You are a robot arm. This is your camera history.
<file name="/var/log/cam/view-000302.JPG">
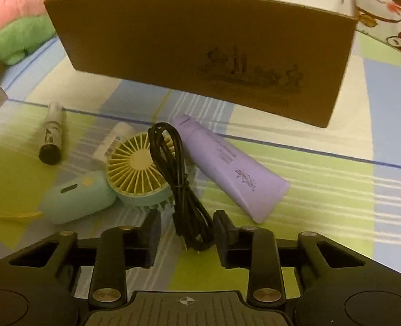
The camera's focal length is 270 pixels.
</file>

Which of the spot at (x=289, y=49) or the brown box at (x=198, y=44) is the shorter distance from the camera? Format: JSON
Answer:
{"answer": "spot at (x=289, y=49)"}
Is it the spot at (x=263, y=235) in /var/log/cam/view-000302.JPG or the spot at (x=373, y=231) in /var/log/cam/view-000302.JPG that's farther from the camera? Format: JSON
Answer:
{"answer": "spot at (x=373, y=231) in /var/log/cam/view-000302.JPG"}
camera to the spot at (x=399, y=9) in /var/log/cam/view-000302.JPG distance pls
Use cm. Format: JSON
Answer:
{"answer_cm": 26.3}
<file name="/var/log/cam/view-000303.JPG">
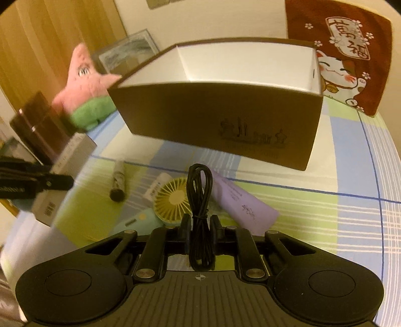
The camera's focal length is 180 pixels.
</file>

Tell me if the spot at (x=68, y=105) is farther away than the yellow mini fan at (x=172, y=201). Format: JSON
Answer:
{"answer": true}
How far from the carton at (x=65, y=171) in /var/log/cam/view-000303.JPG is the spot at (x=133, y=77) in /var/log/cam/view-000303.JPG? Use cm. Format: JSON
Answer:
{"answer_cm": 24.9}
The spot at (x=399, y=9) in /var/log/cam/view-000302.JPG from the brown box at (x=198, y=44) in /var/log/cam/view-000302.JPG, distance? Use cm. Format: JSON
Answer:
{"answer_cm": 30.6}
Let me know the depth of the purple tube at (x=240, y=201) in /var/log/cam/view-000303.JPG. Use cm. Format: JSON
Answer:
{"answer_cm": 21.3}
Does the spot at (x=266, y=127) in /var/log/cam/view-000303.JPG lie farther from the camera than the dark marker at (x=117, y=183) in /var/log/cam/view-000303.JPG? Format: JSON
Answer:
{"answer": false}
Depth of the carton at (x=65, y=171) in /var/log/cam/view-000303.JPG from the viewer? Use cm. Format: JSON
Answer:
{"answer_cm": 18.6}
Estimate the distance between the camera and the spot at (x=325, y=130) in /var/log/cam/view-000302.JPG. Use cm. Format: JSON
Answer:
{"answer_cm": 24.6}
